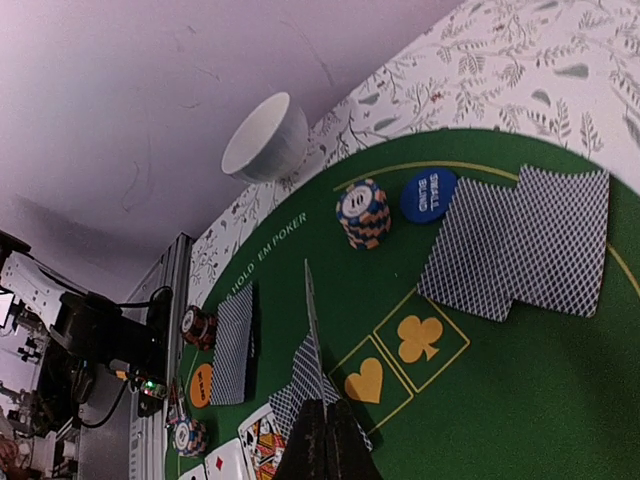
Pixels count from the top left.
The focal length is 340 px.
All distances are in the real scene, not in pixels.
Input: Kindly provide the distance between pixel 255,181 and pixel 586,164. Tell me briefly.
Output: Going straight from pixel 255,181 to pixel 586,164 covers 0.322 metres.
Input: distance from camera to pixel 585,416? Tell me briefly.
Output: The depth at pixel 585,416 is 0.110 metres.
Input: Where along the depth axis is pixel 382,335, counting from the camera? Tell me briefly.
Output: Pixel 382,335 appears at a camera distance of 0.214 metres.
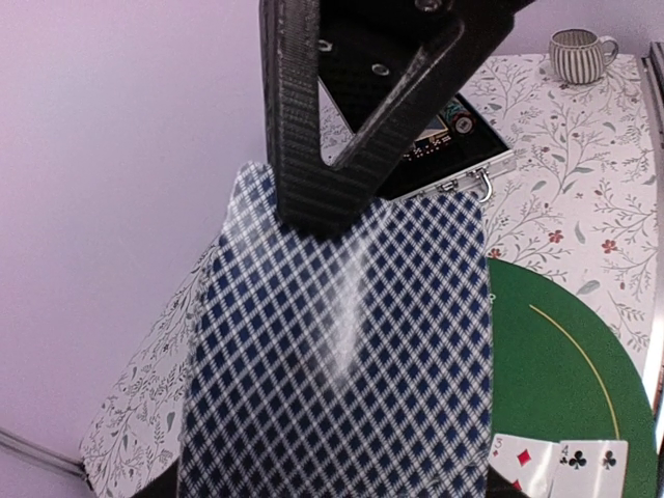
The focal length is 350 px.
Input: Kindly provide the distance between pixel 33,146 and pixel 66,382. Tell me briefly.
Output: Going straight from pixel 33,146 to pixel 66,382 covers 0.407 metres.
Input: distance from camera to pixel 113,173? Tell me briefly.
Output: The depth at pixel 113,173 is 0.517 metres.
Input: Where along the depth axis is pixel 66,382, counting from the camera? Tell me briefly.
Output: Pixel 66,382 appears at a camera distance of 0.481 metres.
